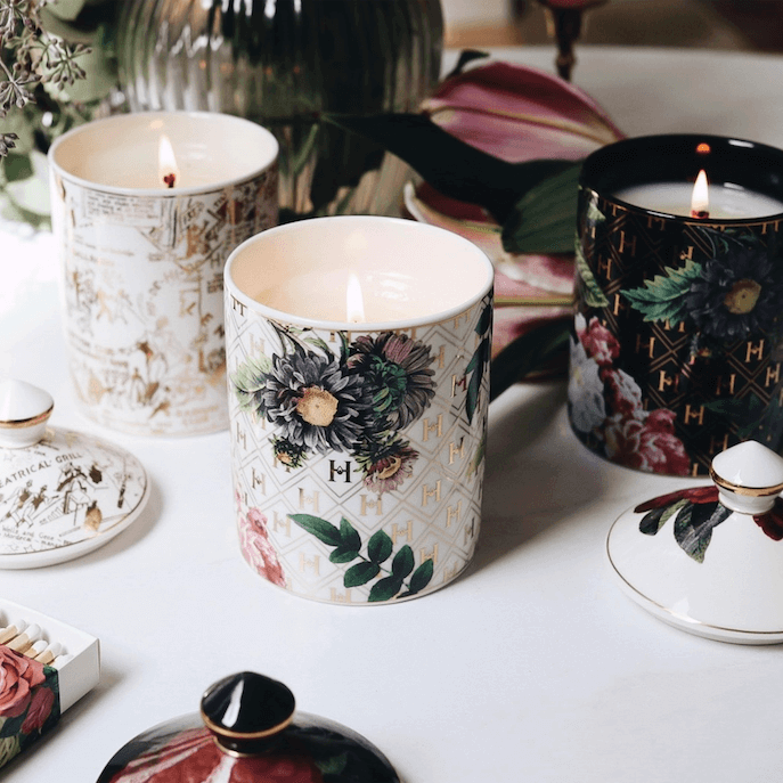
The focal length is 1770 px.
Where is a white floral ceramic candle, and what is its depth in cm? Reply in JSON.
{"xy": [357, 405], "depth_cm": 57.9}
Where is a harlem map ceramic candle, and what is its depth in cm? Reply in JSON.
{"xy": [156, 259], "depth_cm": 68.0}
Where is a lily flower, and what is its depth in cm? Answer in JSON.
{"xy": [514, 138], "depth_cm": 73.9}
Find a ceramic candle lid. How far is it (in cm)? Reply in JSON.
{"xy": [23, 489], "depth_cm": 63.6}
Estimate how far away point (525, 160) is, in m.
0.73
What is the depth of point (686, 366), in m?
0.64
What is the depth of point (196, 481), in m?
0.69
